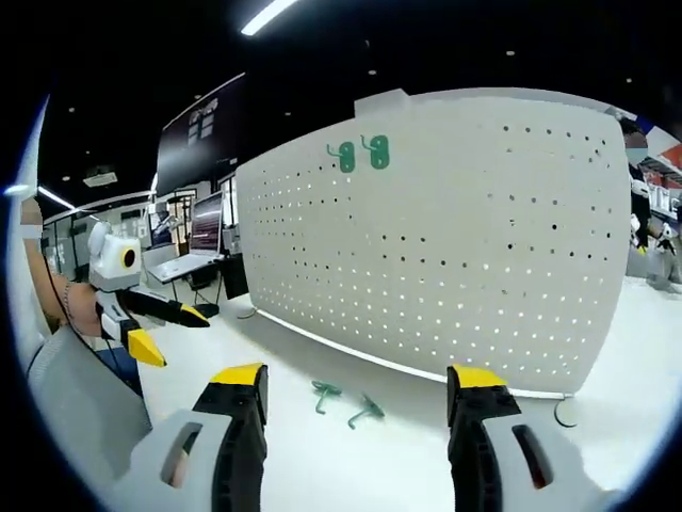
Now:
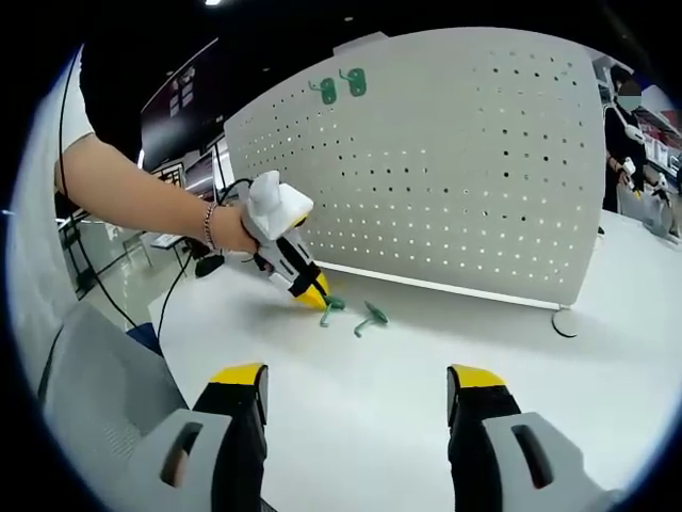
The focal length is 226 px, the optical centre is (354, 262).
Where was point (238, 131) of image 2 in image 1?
[248, 182]
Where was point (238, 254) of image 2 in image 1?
[235, 307]
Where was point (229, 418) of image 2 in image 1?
on the gripper
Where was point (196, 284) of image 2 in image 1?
[188, 331]
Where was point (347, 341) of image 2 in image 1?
[342, 431]
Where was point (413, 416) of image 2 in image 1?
[405, 509]
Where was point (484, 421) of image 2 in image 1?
on the gripper
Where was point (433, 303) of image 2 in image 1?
[434, 395]
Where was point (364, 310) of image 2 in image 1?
[361, 401]
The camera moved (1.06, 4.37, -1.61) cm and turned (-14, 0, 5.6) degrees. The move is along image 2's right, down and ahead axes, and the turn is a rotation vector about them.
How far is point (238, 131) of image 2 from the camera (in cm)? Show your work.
In image 1: (248, 182)
Lens distortion: too large to triangulate
Depth ≈ 40.7 cm
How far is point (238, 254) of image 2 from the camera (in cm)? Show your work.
In image 1: (235, 307)
Lens distortion: too large to triangulate
Depth ≈ 61.4 cm
